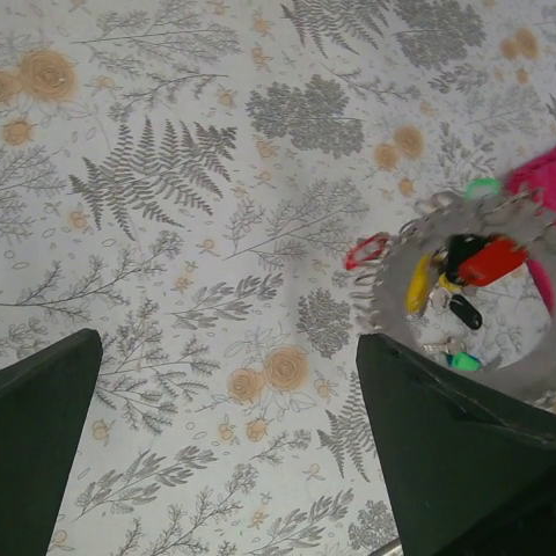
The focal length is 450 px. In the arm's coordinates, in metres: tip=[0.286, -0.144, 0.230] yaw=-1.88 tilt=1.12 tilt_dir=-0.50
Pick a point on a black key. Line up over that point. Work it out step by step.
Black key: at (460, 306)
Spot straight below the gripper: (126, 360)
Offset right in the image ≈ 0.343 m
Offset up in the image ≈ 0.061 m
Image right, in the arm's axes = (cos(yaw), sin(yaw)) = (cos(-1.88), sin(-1.88)) = (-0.304, -0.953)
Image up, in the arm's axes = (-sin(yaw), cos(yaw)) = (0.953, -0.304)
Move = offset right · image right + offset up · image up = 0.343 · (-0.304, -0.953) + 0.061 · (0.953, -0.304) = (-0.046, -0.345) m
Target = tip + move = (0.286, -0.144) + (-0.046, -0.345) = (0.240, -0.489) m
Distance to move = √((-0.046)² + (-0.345)²) = 0.348 m
Lined up before the move (within 0.02 m)? 0.348 ≥ 0.02, so no
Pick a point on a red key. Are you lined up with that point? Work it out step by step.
Red key: at (504, 255)
Spot straight below the gripper: (126, 360)
Offset right in the image ≈ 0.202 m
Offset up in the image ≈ 0.062 m
Image right, in the arm's axes = (cos(yaw), sin(yaw)) = (cos(-1.88), sin(-1.88)) = (-0.304, -0.953)
Image up, in the arm's axes = (-sin(yaw), cos(yaw)) = (0.953, -0.304)
Move = offset right · image right + offset up · image up = 0.202 · (-0.304, -0.953) + 0.062 · (0.953, -0.304) = (-0.002, -0.211) m
Target = tip + move = (0.286, -0.144) + (-0.002, -0.211) = (0.284, -0.355) m
Distance to move = √((-0.002)² + (-0.211)²) = 0.211 m
Lined up (within 0.02 m)? 0.211 ≥ 0.02, so no
